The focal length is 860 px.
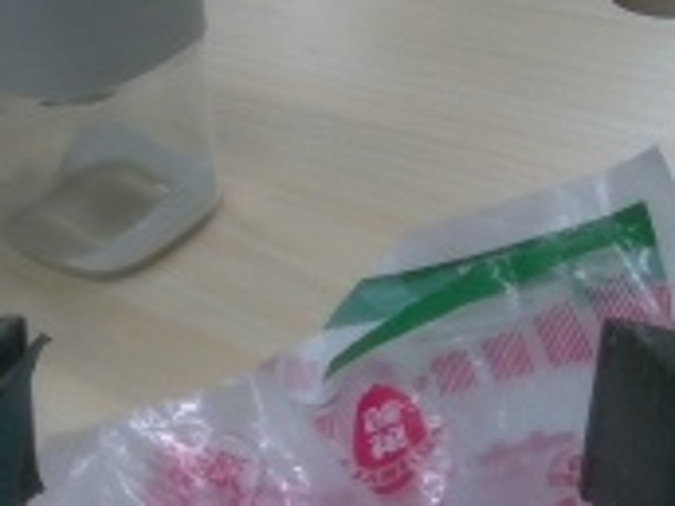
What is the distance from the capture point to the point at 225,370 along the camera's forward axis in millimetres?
247

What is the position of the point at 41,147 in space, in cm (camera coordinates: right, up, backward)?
(-9.1, 3.2, -25.4)

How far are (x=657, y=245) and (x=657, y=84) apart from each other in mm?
211

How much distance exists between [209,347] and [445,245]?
78 millimetres

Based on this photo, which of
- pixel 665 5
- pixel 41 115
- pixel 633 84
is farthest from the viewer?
pixel 665 5

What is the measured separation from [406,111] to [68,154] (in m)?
0.164

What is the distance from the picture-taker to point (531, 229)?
21.7 cm

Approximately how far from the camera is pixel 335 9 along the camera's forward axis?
0.466m

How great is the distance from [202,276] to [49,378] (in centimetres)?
6.3

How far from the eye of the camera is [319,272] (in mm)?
285

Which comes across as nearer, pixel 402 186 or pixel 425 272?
pixel 425 272

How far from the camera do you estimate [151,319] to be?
0.265m

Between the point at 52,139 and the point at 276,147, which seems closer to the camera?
the point at 52,139

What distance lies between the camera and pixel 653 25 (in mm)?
441

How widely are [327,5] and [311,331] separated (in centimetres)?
26.1

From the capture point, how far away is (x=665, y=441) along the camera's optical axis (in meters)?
0.089

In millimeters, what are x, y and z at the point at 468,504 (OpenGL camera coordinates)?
(27, -53, -180)

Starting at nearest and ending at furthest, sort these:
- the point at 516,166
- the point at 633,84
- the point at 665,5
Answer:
the point at 516,166 < the point at 633,84 < the point at 665,5

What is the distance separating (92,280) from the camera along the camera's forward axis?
280 mm

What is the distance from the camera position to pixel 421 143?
352 mm

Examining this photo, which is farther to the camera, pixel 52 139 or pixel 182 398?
pixel 52 139

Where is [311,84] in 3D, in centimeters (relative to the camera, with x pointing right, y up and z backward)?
(-1.3, 7.6, -39.7)

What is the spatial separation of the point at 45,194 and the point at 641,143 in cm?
22.7
